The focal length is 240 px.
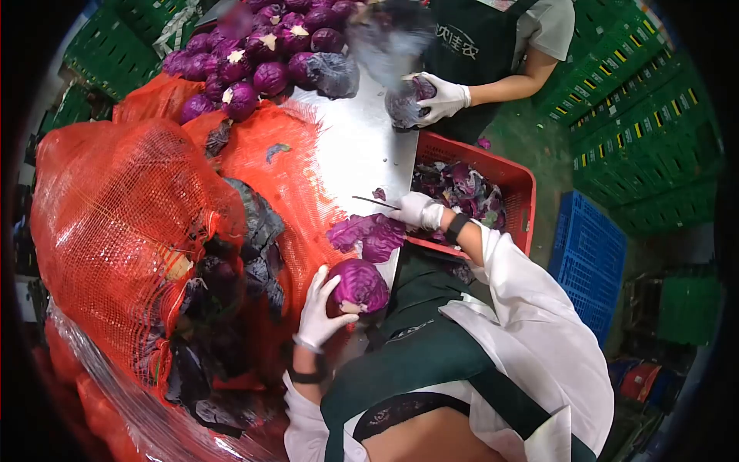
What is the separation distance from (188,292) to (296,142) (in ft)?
1.606

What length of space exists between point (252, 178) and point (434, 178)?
693 millimetres

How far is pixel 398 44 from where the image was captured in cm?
35.9

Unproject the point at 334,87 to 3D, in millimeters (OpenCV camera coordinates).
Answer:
(-105, -385, 563)

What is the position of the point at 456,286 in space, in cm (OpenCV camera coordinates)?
(20.5, 14.2, 53.9)

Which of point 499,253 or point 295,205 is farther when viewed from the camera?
point 295,205

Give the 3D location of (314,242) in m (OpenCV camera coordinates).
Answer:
(-0.136, 0.034, 0.541)

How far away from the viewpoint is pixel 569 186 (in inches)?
53.00

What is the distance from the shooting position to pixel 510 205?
0.942 m

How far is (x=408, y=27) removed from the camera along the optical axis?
1.098 feet

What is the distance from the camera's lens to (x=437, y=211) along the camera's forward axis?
1.316ft

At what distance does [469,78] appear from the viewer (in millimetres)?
534

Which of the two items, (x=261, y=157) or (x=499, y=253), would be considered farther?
(x=261, y=157)

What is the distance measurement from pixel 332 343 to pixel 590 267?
1788 mm

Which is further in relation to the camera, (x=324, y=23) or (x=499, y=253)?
(x=324, y=23)

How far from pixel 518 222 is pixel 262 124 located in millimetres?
1014

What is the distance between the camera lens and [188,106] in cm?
49.1

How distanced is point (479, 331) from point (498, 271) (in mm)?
108

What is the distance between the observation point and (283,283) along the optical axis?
53.9cm

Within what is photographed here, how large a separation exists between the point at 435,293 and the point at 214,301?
0.465 metres

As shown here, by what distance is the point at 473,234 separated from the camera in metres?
0.374
